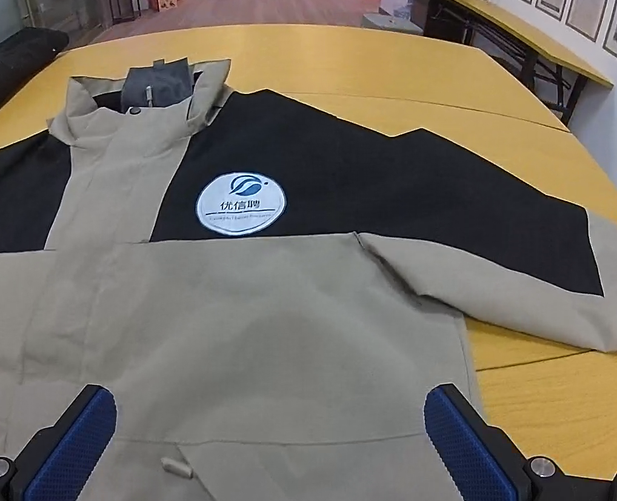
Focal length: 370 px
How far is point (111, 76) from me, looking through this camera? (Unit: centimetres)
It's about 53.7 centimetres away.
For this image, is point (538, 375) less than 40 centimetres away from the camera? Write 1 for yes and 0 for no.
1
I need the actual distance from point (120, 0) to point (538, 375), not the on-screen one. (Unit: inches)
Best guess: 187.5 inches.
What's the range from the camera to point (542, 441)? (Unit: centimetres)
The camera is 20.0 centimetres from point (542, 441).
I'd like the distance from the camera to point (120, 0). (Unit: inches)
Its depth is about 124.3 inches.
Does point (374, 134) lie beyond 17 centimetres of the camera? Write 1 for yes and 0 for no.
1
